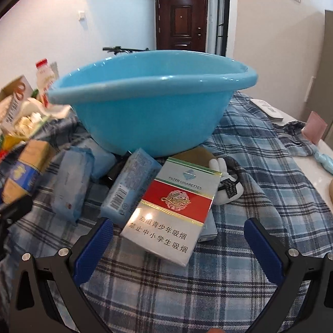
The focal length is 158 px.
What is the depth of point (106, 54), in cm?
117.2
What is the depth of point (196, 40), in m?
2.68
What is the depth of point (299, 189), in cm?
18.1
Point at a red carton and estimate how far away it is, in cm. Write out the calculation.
Location: (171, 210)
Endpoints: (145, 191), (206, 217)
Apparent span = √((206 − 145)² + (217 − 191)²) = 66 px
Real span ≈ 5.4 cm
Distance = focal length × real span / apparent span = 158 × 5.4 / 66 = 12.9 cm
